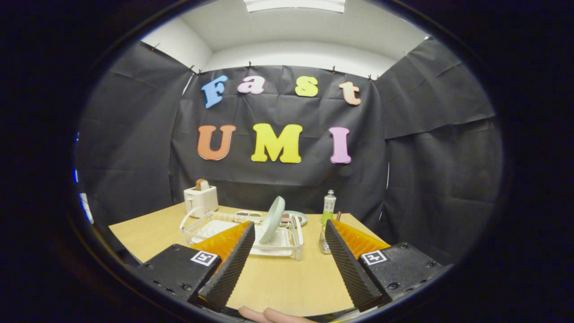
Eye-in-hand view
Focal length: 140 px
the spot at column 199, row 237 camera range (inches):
13
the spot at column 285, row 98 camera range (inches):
39
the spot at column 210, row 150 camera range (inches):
37
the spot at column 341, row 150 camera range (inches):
39
